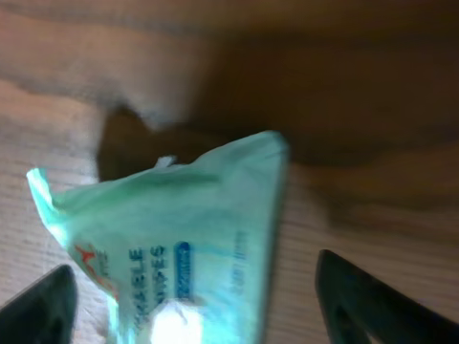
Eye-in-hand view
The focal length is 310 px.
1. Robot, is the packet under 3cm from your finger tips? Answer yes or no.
Yes.
